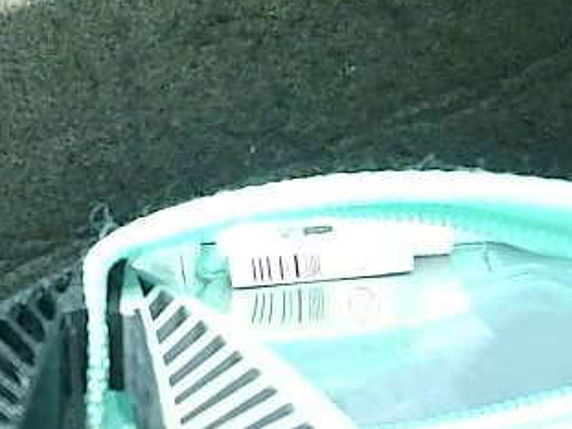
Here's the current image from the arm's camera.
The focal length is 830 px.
### Find the distance between point <379, 301> and the camera. Answer in a sentence.
It's roughly 7.0 inches from the lens.

### How far from the camera would you say point <43, 266> is? Tell me briefly.
Somewhere near 10.8 inches.

### what is distance of point <144, 297> to the camera
Answer in a sentence.
It's about 5.1 inches away.

### Order point <508, 312> and point <2, 144> by distance to the camera: which is closest? Tell me briefly.
Point <508, 312>, by the look of it.

### please estimate depth for point <35, 65>
Answer in a sentence.
The camera is 10.3 inches from point <35, 65>.

### Can you tell how far point <429, 190> is from the camera? Answer in a sentence.
That's 5.3 inches.

